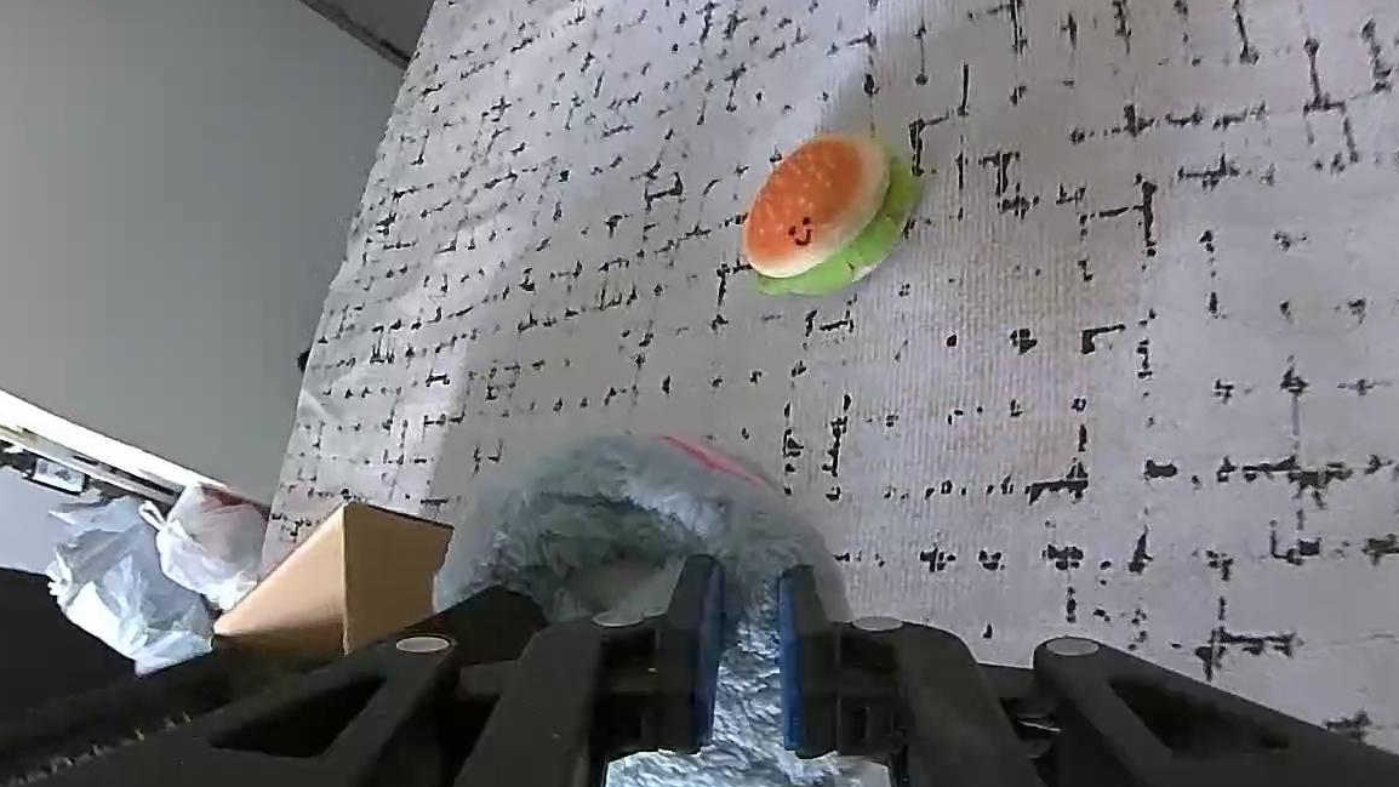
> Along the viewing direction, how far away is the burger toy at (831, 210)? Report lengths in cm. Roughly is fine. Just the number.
28
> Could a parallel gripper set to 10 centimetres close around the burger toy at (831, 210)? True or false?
true
